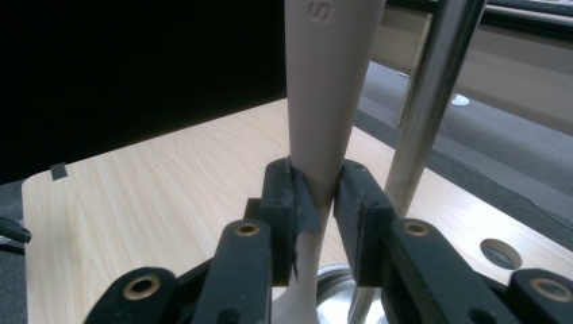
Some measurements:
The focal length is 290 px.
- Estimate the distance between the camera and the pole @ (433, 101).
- 15 cm
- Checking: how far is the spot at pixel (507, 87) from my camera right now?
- 138 cm
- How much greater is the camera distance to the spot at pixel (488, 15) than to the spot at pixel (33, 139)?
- 48 cm
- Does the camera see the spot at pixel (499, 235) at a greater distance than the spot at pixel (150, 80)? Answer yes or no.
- No
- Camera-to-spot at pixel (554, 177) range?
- 158 cm
